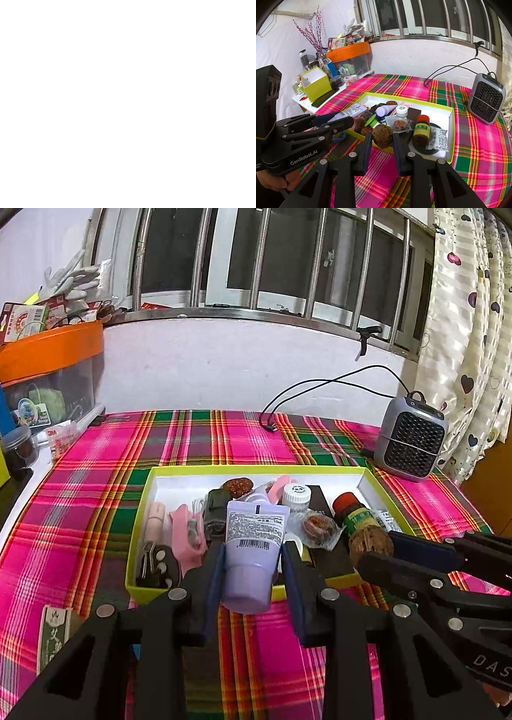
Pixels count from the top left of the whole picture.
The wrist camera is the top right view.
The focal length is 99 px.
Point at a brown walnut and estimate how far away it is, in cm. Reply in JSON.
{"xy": [382, 138], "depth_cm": 11.5}
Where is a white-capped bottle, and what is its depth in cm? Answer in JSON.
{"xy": [401, 110], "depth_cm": 21.2}
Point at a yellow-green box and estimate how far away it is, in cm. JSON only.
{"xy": [315, 84], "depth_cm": 40.0}
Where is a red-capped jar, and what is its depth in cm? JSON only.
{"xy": [421, 129], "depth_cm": 16.2}
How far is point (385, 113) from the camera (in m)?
0.22
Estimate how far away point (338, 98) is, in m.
0.41
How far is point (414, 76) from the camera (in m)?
0.57
